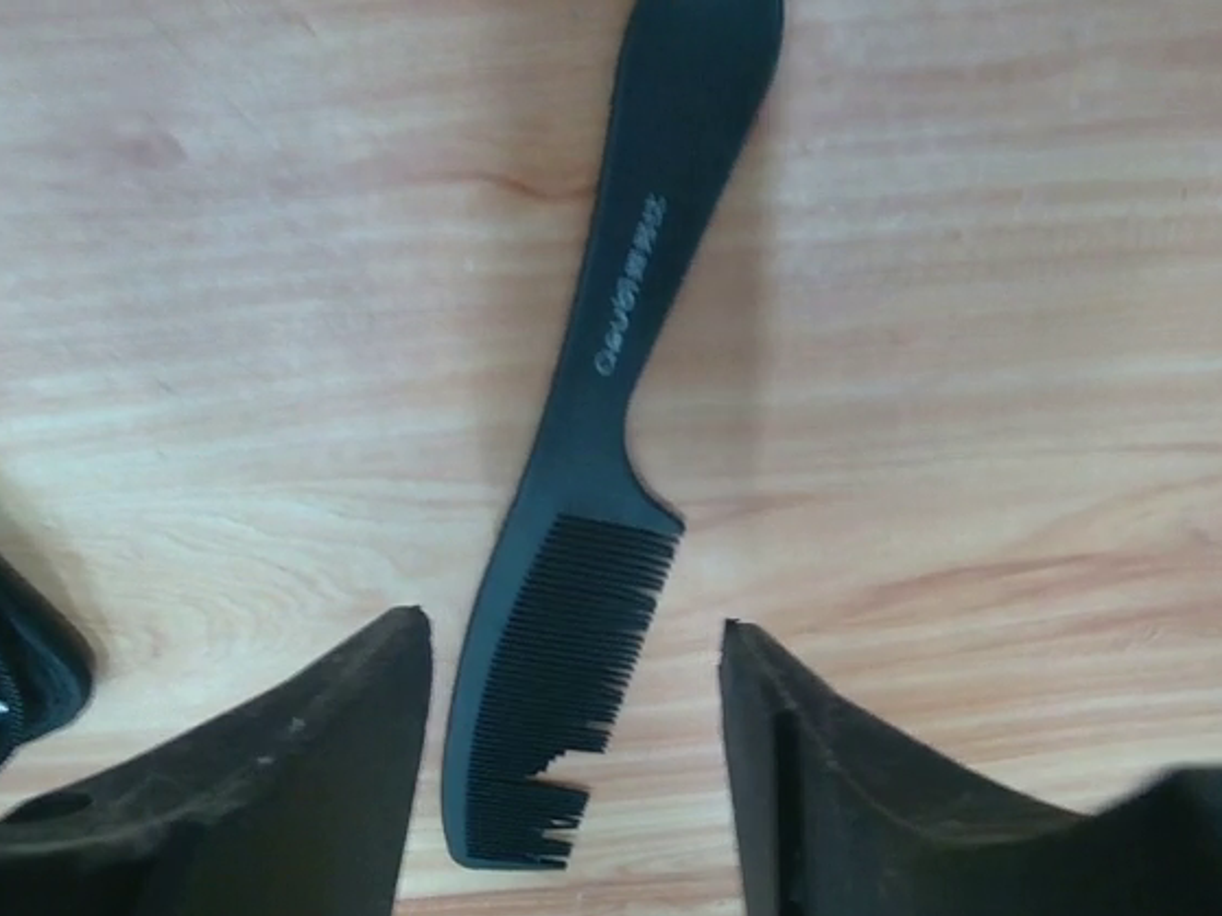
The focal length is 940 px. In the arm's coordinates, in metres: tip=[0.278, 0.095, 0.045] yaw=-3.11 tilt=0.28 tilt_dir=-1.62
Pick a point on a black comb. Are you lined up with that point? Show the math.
Black comb: at (589, 536)
Where the gripper would land: (574, 517)
Error right in the image ~ 0.003 m
Error up in the image ~ -0.005 m
Image right, in the arm's axes = (cos(yaw), sin(yaw)) = (cos(-3.11), sin(-3.11)) = (-1.000, -0.032)
Image up, in the arm's axes = (-sin(yaw), cos(yaw)) = (0.032, -1.000)
Move = error right * image right + error up * image up = 0.003 * (-1.000, -0.032) + (-0.005) * (0.032, -1.000) = (-0.003, 0.005) m
Goal = tip + move = (0.278, 0.095) + (-0.003, 0.005) = (0.275, 0.100) m
Distance to move = sqrt((-0.003)**2 + 0.005**2) = 0.006 m
Lined up (within 0.02 m)? 0.006 < 0.02, so yes
